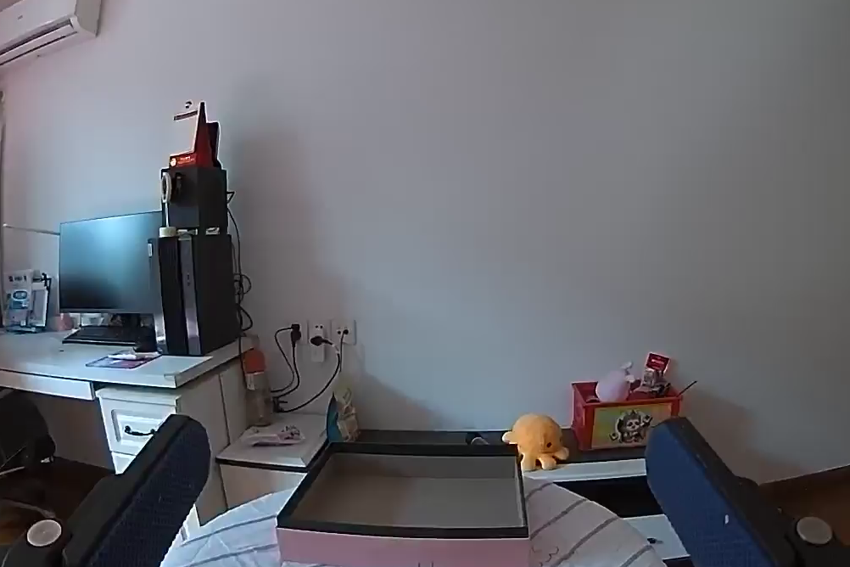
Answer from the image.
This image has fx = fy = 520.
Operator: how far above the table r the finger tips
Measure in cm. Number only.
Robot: 32.2
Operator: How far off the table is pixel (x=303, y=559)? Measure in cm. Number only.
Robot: 0.0
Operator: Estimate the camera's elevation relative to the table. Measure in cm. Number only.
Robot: 37.0
